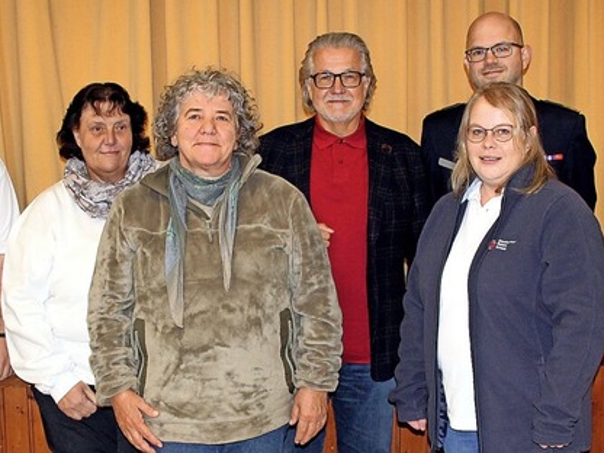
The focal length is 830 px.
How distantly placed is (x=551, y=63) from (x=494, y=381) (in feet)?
8.16

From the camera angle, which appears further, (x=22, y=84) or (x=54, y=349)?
(x=22, y=84)

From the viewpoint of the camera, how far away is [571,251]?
1.88m

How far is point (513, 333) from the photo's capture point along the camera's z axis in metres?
1.93

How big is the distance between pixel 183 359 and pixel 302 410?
0.33m

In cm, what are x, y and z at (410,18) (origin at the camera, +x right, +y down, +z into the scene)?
(50, -97, 389)

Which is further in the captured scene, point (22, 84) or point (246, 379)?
point (22, 84)

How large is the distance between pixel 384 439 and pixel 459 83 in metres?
1.98

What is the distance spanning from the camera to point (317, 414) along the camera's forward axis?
210 cm

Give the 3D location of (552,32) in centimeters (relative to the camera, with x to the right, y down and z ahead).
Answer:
(120, -93, 401)

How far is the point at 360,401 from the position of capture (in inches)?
99.3

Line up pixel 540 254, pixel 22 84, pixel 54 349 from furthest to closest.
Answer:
pixel 22 84
pixel 54 349
pixel 540 254

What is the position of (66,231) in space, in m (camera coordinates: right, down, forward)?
(-0.66, 0.01, 2.34)

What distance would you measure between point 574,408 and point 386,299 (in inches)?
28.2

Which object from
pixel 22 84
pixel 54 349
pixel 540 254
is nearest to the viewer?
pixel 540 254

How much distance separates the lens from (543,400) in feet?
6.24

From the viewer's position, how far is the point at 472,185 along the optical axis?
84.5 inches

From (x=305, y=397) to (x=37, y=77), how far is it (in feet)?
6.97

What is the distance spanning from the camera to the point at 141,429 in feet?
6.59

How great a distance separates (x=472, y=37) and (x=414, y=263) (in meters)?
0.89

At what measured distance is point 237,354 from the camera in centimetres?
198

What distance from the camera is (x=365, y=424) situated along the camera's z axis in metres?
2.53
